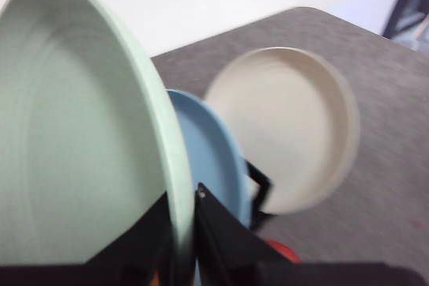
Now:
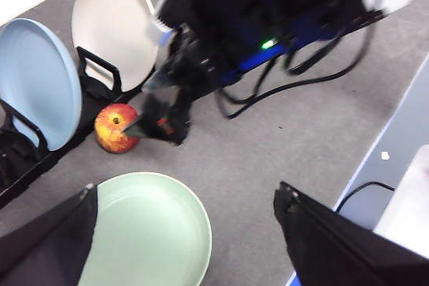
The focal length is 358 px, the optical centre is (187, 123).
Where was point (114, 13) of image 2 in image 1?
[273, 102]
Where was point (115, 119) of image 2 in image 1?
hidden
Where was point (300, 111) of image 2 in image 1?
out of view
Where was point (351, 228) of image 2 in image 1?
on the gripper
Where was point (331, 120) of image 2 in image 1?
out of view
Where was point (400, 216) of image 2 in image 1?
out of view
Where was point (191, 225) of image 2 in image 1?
out of view
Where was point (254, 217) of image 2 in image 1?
out of view
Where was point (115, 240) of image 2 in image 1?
out of view
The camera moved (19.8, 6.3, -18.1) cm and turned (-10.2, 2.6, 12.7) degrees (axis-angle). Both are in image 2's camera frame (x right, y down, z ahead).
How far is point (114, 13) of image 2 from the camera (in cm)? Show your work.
Same point in image 1: (273, 102)
Lens distortion: small
Corrected for the turn = (273, 102) rotated by (10.2, -2.6, -12.7) degrees = (244, 20)
Disparity in x = 244 - 114 = 130 px
Pixels from centre = 244 - 187 = 57 px
Depth = (focal length * move right - pixels from centre * move ahead) / disparity = (358 * 19.8 - 57 * (-18.1)) / 130 = (7088.4 - (-1031.7)) / 130 = 8120.1 / 130 = 62.5 cm
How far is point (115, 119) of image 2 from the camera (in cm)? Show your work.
Same point in image 1: hidden, so can't triangulate
Estimated depth ≈ 54.0 cm
